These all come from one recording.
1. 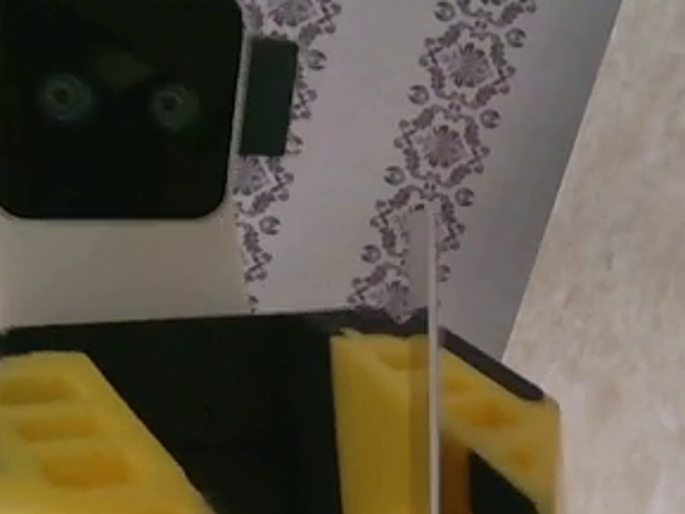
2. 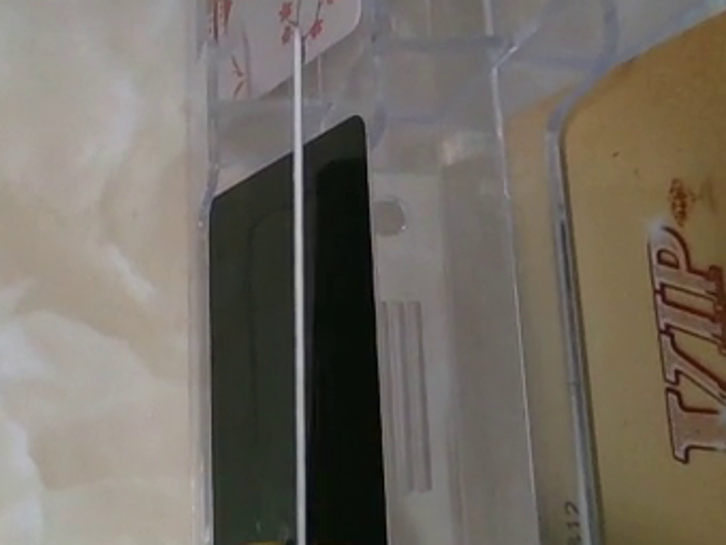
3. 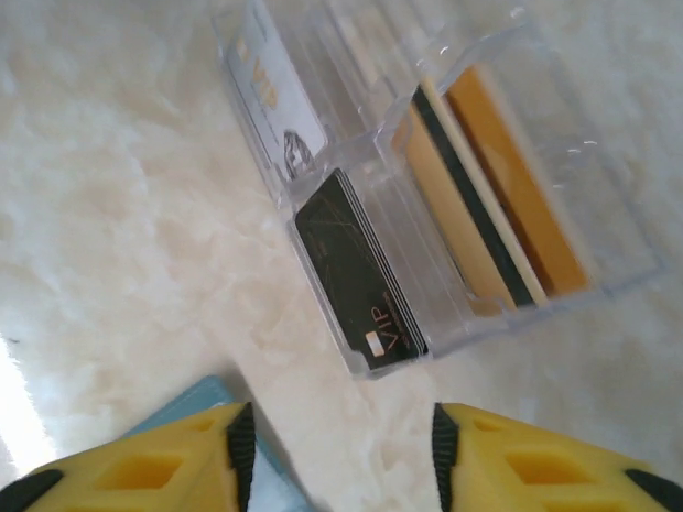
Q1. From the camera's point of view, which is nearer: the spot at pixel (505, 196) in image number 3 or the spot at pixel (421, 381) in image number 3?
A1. The spot at pixel (505, 196) in image number 3 sits closer.

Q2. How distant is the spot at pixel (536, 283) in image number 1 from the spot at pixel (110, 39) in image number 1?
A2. Close to 49.4 cm.

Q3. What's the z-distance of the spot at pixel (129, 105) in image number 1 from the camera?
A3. It's 17.1 cm away.

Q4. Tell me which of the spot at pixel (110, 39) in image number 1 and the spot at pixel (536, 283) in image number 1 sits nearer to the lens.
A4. The spot at pixel (110, 39) in image number 1, by the look of it.

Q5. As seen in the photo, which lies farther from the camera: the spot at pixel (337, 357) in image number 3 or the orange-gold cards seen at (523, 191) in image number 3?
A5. The spot at pixel (337, 357) in image number 3.

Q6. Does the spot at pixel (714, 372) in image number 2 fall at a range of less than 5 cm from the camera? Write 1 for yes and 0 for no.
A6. 0

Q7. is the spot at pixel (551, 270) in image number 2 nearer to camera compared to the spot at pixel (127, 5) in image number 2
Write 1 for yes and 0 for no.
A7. 1

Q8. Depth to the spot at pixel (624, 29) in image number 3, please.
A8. It's roughly 28.1 cm from the lens.

